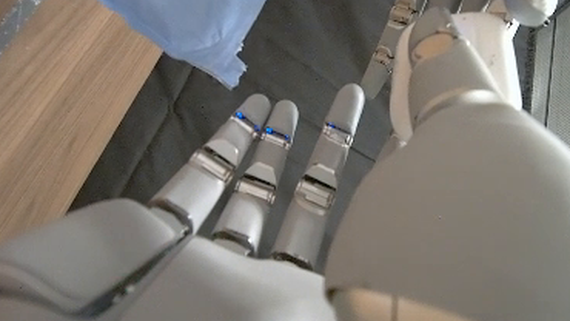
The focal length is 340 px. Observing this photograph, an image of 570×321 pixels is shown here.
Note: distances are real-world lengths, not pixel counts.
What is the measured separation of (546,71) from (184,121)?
2295mm

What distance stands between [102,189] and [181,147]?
123 millimetres

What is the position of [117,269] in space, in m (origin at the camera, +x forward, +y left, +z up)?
(0.067, 0.031, -0.019)

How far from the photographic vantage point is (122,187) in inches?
20.62

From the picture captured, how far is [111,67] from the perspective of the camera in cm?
45.9

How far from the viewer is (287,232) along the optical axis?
0.118 metres

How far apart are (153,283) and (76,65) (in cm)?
39.2

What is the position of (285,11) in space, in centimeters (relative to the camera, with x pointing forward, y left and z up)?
(72.8, -0.6, 28.1)

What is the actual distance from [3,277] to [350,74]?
2.374ft

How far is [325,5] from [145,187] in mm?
518

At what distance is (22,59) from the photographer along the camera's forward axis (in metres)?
0.316

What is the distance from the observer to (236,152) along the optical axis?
135 millimetres

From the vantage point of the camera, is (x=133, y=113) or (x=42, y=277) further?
(x=133, y=113)

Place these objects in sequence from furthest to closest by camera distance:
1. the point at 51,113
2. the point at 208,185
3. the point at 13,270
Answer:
the point at 51,113 > the point at 208,185 > the point at 13,270

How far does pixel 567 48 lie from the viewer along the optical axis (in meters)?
1.906

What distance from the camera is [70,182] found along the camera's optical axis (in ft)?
1.549

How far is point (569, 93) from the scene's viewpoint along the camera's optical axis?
1.755 metres

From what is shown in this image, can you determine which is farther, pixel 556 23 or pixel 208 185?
pixel 556 23

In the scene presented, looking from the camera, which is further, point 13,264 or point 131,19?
point 131,19

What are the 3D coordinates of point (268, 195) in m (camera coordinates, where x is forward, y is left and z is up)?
(0.136, 0.006, -0.013)

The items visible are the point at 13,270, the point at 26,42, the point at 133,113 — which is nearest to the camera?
the point at 13,270

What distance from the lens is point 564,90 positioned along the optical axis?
1793mm
